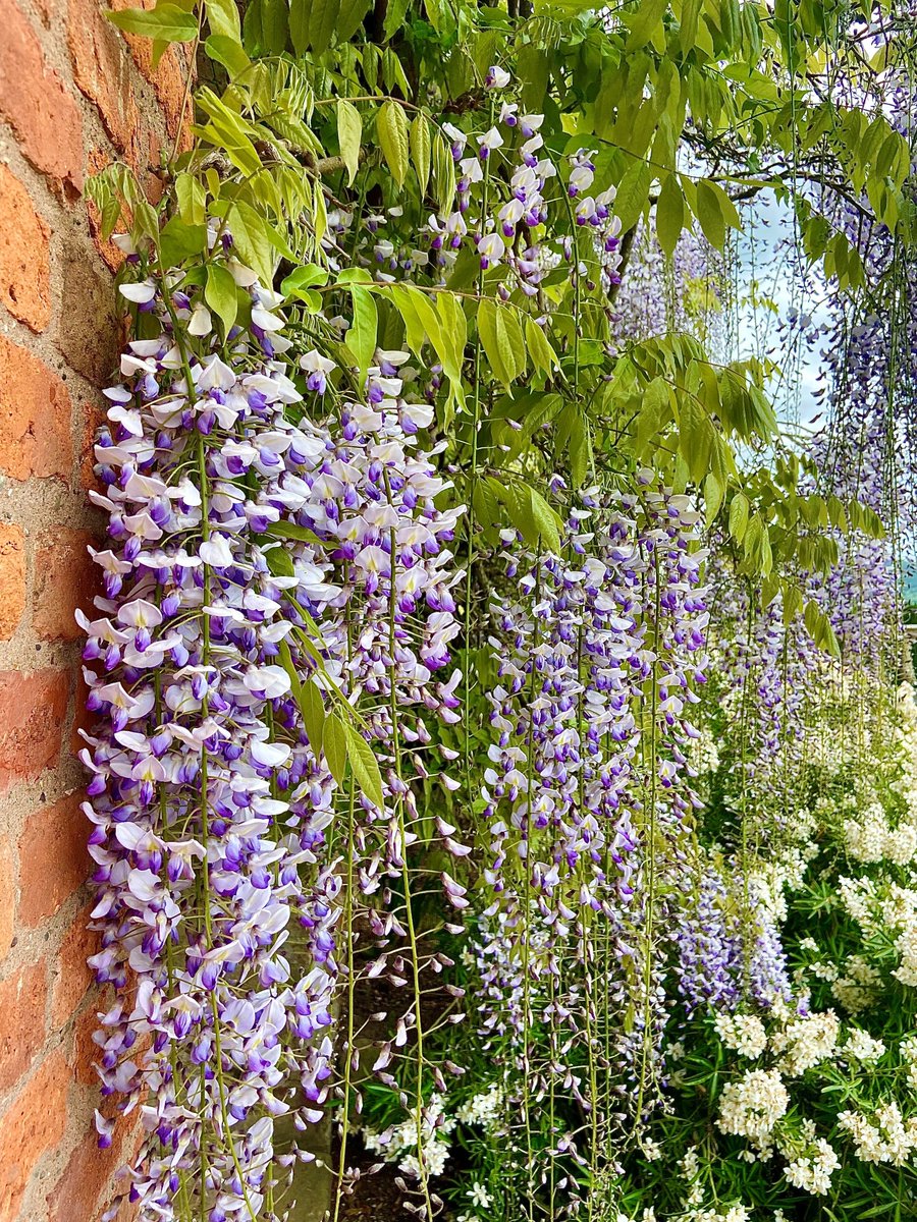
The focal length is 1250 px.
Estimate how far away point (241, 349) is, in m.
0.676
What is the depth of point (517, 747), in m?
0.968
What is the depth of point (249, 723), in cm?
64.5
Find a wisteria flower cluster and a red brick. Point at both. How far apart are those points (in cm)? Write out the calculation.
Wisteria flower cluster: pixel (243, 745), depth: about 63.8 cm
Red brick: pixel (51, 857), depth: about 64.5 cm
Difference across the image: about 11.6 cm
Depth difference = 64.5 - 63.8 = 0.7 cm
Total distance = sqrt(difference across the image^2 + depth difference^2) = sqrt(11.6^2 + 0.7^2) = 11.6 cm
